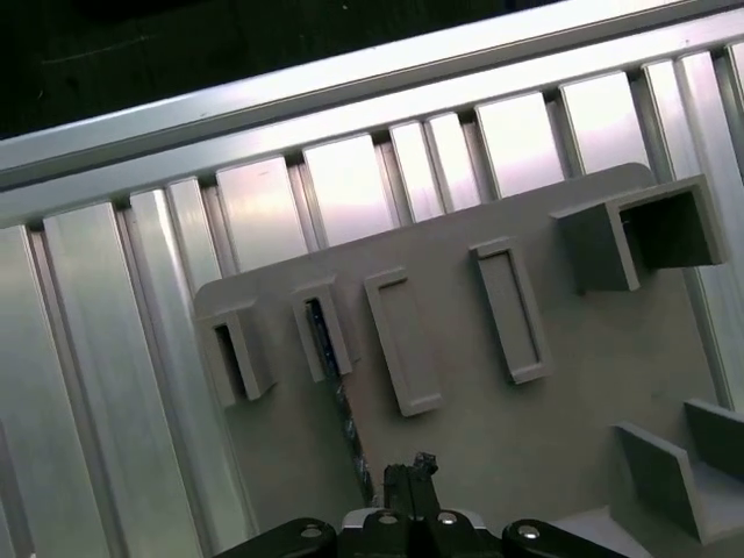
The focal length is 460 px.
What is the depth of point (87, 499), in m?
0.201
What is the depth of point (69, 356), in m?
0.200
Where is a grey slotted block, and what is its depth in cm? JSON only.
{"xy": [479, 363], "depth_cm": 19.7}
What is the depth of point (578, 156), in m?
0.206
